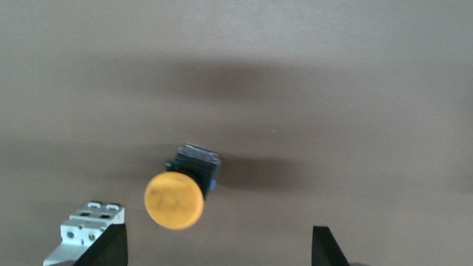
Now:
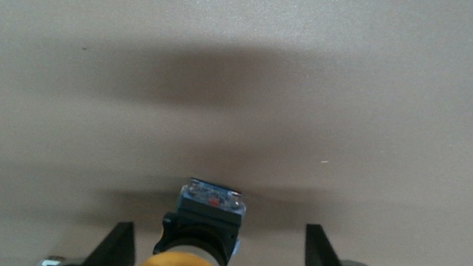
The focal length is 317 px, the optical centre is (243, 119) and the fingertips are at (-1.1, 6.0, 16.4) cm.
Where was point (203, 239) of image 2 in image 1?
[191, 173]
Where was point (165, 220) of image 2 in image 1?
[167, 164]
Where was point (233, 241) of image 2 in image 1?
[209, 177]
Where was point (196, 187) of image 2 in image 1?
[188, 149]
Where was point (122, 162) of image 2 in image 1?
[142, 136]
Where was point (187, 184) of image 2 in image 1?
[182, 147]
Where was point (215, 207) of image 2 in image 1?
[200, 159]
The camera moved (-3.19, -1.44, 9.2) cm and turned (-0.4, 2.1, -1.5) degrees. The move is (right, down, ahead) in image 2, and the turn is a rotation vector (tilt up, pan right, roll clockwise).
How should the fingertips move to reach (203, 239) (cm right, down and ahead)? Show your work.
In image 1: (191, 173)
Lens distortion: small
Without the rotation = (191, 173) rotated by (0.4, -2.1, 1.5) degrees = (178, 170)
Parallax in y = 170 - 239 = -69 px
Pixels from centre = 170 - 119 = 51 px
Depth = (focal length * move down - pixels from centre * move ahead) / parallax = (317 * (-1.44) - 51 * 9.2) / (-69) = (-456.48 - 469.2) / (-69) = -925.68 / (-69) = 13.4 cm
Right of the camera = (x - centre x) * depth / focal length = (203 - 243) * 13.4 / 317 = -1.7 cm
Down from the camera = (y - centre y) * depth / focal length = (239 - 119) * 13.4 / 317 = 5.1 cm
Offset = (right, down, depth) - fingertips = (-1.7, 5.1, 13.4) - (-1.1, 6.0, 16.4) = (-0.6, -0.9, -3.0) cm
Between the fingers? maybe
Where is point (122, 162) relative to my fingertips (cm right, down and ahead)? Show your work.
In image 1: (142, 136)
Lens distortion: small
Without the rotation = (142, 136) rotated by (0.4, -2.1, 1.5) degrees = (129, 131)
Parallax in y = 131 - 162 = -31 px
Pixels from centre = 131 - 119 = 12 px
Depth = (focal length * move down - pixels from centre * move ahead) / parallax = (317 * (-1.44) - 12 * 9.2) / (-31) = (-456.48 - 110.4) / (-31) = -566.88 / (-31) = 18.3 cm
Right of the camera = (x - centre x) * depth / focal length = (122 - 243) * 18.3 / 317 = -7.0 cm
Down from the camera = (y - centre y) * depth / focal length = (162 - 119) * 18.3 / 317 = 2.5 cm
Offset = (right, down, depth) - fingertips = (-7.0, 2.5, 18.3) - (-1.1, 6.0, 16.4) = (-5.9, -3.5, 1.9) cm
Between the fingers? no
